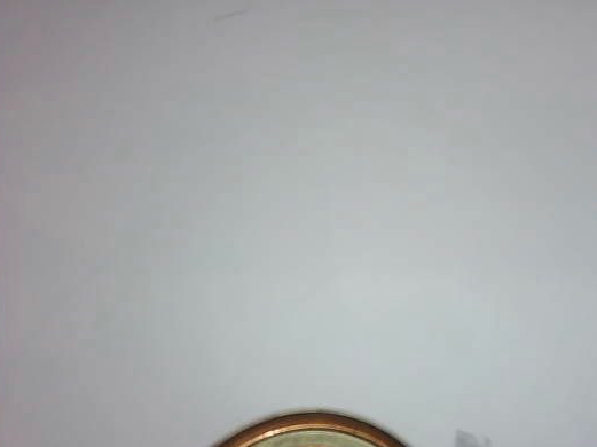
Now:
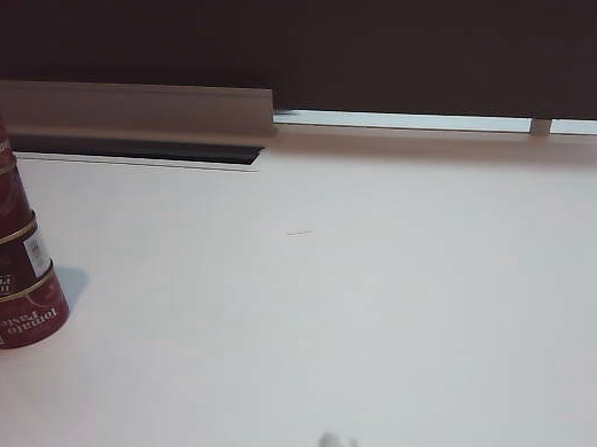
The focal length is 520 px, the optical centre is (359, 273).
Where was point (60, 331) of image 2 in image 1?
out of view
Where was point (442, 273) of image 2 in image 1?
[427, 44]
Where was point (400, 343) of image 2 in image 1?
[373, 144]
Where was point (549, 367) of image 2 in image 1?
[580, 150]
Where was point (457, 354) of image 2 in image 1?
[453, 150]
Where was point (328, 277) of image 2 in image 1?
[270, 70]
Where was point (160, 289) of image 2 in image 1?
[45, 113]
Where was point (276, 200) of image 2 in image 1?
out of view
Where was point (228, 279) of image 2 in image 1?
[135, 88]
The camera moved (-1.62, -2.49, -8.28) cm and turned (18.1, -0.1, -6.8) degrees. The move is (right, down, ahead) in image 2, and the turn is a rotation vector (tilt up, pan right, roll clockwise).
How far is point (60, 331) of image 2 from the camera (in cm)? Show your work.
In image 1: out of view, so can't triangulate
Depth by eye ≈ 33.6 cm
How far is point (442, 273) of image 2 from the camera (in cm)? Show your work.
In image 1: (427, 44)
Lens distortion: small
With the camera's turn undone = (427, 44) rotated by (-18.1, 0.1, 6.8) degrees = (438, 230)
Parallax in y = 230 − 273 = -43 px
Pixels from centre = 230 − 273 = -43 px
Depth = (focal length × move down − pixels from centre × move ahead) / parallax = (520 × (-2.49) − (-43) × (-8.28)) / (-43) = (-1294.8 − 356.04) / (-43) = -1650.84 / (-43) = 38.4 cm
